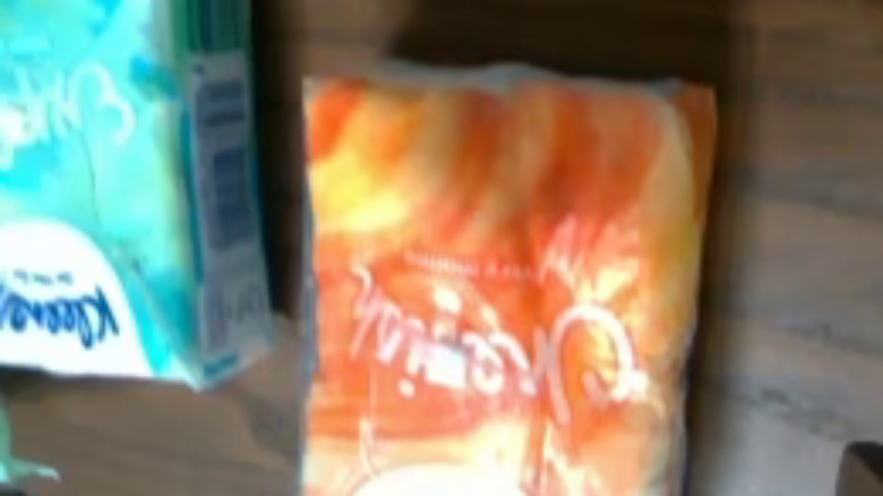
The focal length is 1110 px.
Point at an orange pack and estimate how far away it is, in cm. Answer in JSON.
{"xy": [507, 181], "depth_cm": 13.4}
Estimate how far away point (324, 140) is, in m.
0.144
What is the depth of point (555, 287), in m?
0.133
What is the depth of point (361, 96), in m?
0.142
